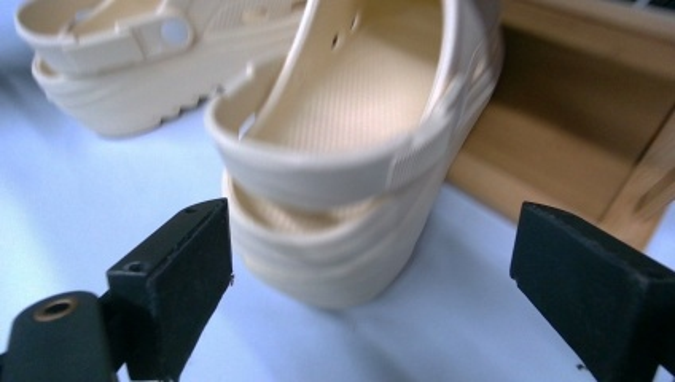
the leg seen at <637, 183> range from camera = 18.0 cm.
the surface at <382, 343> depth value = 15.4 cm.
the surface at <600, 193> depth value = 18.1 cm.
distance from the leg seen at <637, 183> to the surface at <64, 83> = 33.8 cm.
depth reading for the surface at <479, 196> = 18.8 cm.
